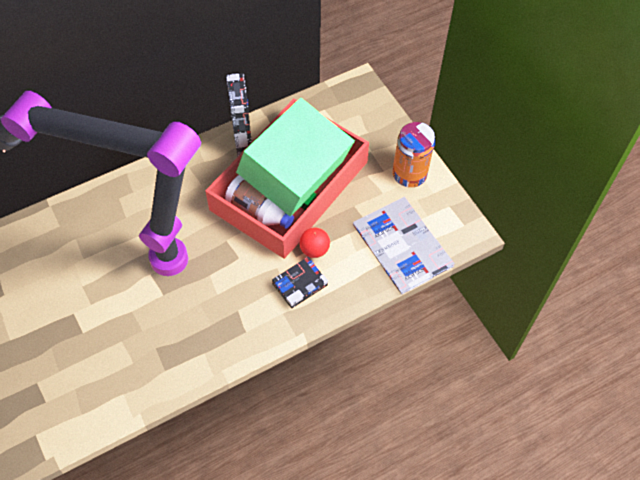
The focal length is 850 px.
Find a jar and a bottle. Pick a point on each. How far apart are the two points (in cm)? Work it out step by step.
Jar: pixel (413, 154), depth: about 171.7 cm
Bottle: pixel (256, 204), depth: about 172.3 cm
Gap across the image: about 33.5 cm
Depth gap = 172.3 - 171.7 = 0.6 cm
Total distance = sqrt(gap across the image^2 + depth gap^2) = sqrt(33.5^2 + 0.6^2) = 33.5 cm
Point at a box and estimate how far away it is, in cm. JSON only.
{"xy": [239, 112], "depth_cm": 172.0}
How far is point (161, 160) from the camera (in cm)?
130.8
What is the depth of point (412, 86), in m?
3.16
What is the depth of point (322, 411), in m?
2.54
